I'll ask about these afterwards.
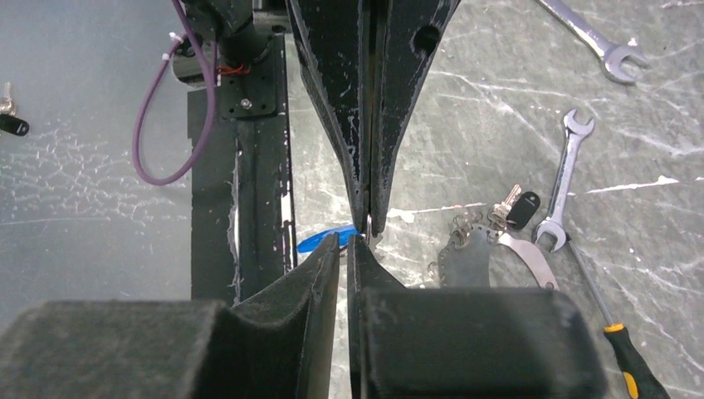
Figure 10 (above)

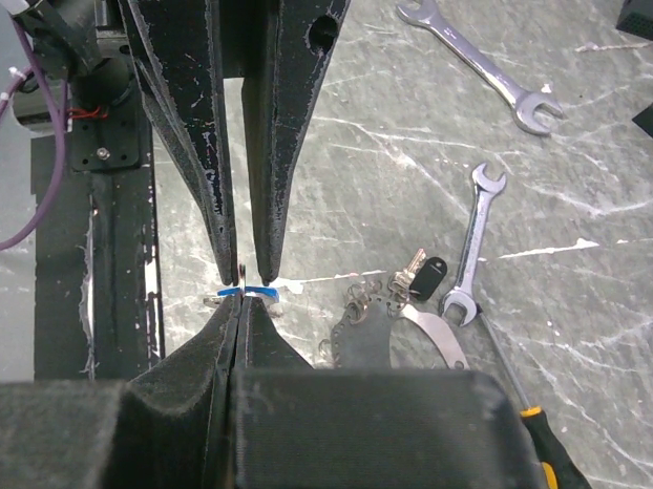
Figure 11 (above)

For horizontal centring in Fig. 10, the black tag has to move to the left.
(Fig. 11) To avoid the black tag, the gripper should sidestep left.
